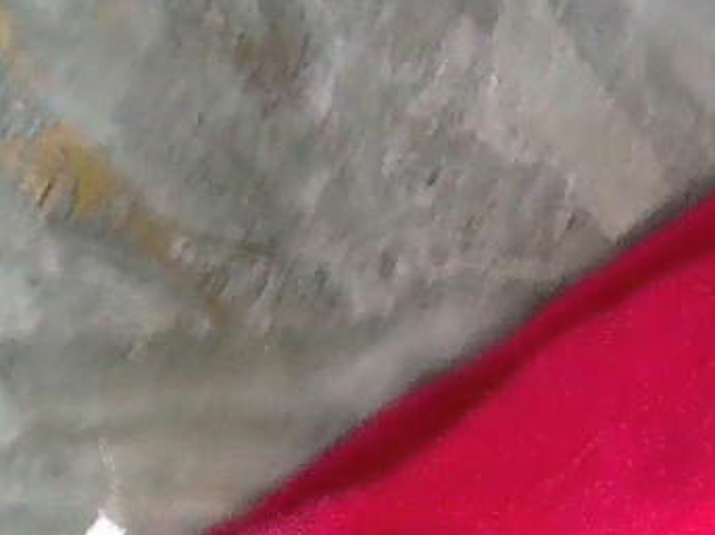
What's the camera's distance to the point at (88, 92)?
=> Around 7.7cm.
Range to the point at (21, 367)?
=> Around 8.6cm.
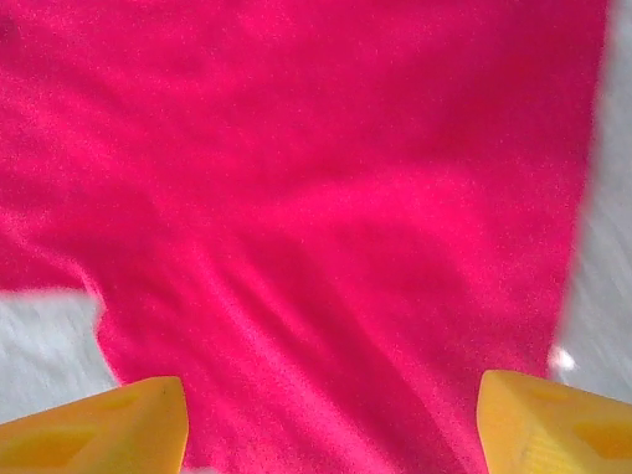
What's the camera's distance to the point at (158, 66)?
=> Around 20.8cm.
Range to the point at (266, 405)?
=> Around 22.7cm.
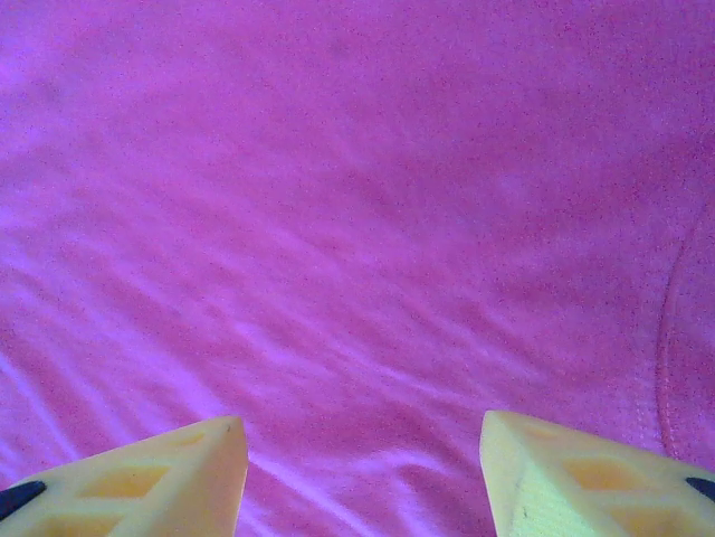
What's the camera's distance to the point at (671, 469)?
=> Around 6.5cm.
Range to the point at (87, 352)?
=> Around 21.3cm.
